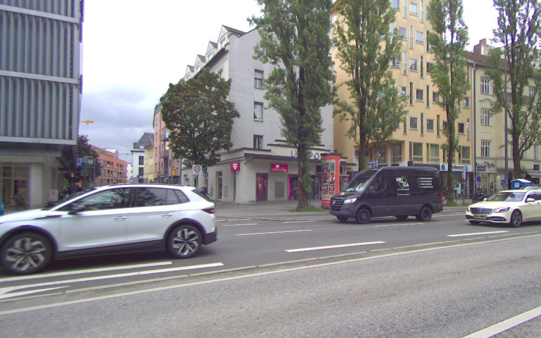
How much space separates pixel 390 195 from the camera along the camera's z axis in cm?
1448

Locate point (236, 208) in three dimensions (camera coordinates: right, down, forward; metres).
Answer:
(-0.83, 0.94, 7.63)

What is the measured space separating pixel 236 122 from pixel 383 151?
19.2m

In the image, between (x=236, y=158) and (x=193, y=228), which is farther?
(x=236, y=158)

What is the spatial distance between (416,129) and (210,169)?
2311 centimetres

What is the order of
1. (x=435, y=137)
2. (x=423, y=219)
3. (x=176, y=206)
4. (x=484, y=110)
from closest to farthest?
(x=176, y=206) < (x=423, y=219) < (x=435, y=137) < (x=484, y=110)

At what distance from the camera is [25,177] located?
27392 mm

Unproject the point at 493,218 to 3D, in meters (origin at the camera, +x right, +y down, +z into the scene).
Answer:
(9.54, 2.06, 12.90)

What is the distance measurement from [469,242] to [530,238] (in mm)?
2311

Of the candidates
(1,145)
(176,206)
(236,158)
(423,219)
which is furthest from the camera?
(236,158)

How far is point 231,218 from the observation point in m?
7.37

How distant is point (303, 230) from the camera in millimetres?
10920

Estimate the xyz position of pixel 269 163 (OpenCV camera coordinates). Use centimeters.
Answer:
(-7, -51, 2908)

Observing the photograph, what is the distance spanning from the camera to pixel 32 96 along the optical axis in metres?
20.7

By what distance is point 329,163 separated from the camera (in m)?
22.6

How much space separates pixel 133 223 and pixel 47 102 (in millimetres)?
20030

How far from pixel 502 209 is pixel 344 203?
648 centimetres

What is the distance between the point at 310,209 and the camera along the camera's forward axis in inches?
800

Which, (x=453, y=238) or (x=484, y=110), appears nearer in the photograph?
(x=453, y=238)

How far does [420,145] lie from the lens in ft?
111

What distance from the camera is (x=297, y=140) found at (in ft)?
68.2

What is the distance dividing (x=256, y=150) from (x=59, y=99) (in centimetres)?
1481

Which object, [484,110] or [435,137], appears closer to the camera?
[435,137]
